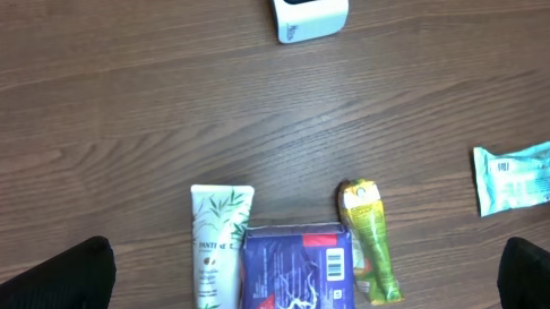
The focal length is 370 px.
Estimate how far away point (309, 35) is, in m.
0.480
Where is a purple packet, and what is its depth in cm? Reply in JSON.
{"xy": [297, 256], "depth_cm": 39.2}
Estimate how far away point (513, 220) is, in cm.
48.1
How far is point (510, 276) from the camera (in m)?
0.084
